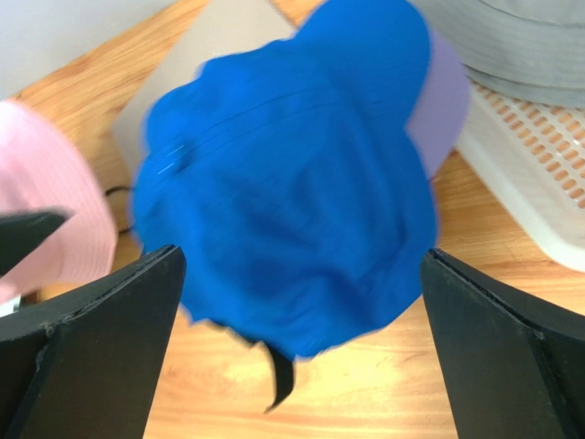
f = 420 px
Would an on-camera flash light the cap seen at (290, 169) more strongly than the grey hat? -> yes
Should the operator aim the camera further left or right to frame the grey hat in the middle? -> right
If I'm looking into the lens and want the grey hat moved next to the cap seen at (290, 169), do I move it to my left or right? -> right
If the rule is 'grab the cap seen at (290, 169) unless it is closer to the camera than the grey hat', should the cap seen at (290, 169) be grabbed? -> no
